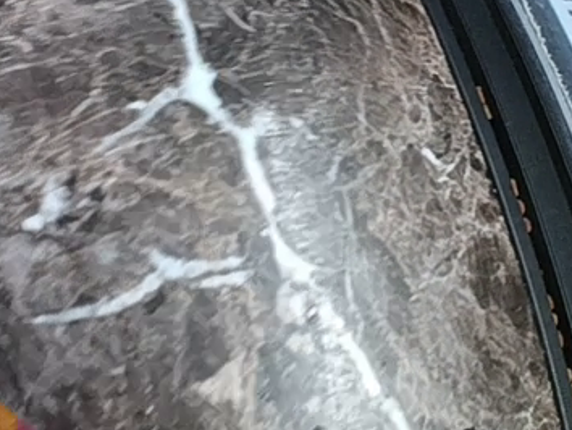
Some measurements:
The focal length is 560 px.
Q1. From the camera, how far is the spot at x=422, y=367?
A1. roughly 7.4 in

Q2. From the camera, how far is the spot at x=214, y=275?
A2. roughly 7.0 in

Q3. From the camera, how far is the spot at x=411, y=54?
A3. roughly 9.0 in

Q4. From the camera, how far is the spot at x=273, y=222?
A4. roughly 7.4 in

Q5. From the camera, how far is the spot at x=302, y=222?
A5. roughly 7.5 in

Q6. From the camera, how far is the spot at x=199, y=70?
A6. roughly 7.8 in

